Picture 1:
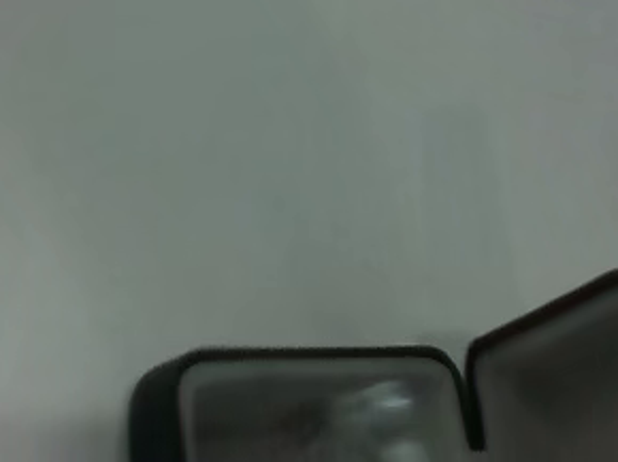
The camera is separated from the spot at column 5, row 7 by 8.8 inches.
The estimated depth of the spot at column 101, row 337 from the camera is 8.4 inches.
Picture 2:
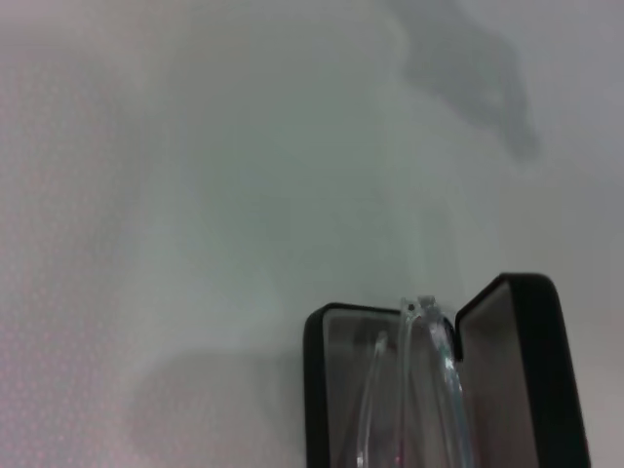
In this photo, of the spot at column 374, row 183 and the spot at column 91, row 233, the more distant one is the spot at column 374, row 183.
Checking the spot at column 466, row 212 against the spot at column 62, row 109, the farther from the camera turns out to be the spot at column 466, row 212.
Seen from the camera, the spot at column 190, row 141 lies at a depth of 9.5 inches.
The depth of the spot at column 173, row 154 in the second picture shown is 9.2 inches.
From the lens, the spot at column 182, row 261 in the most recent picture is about 8.7 inches away.
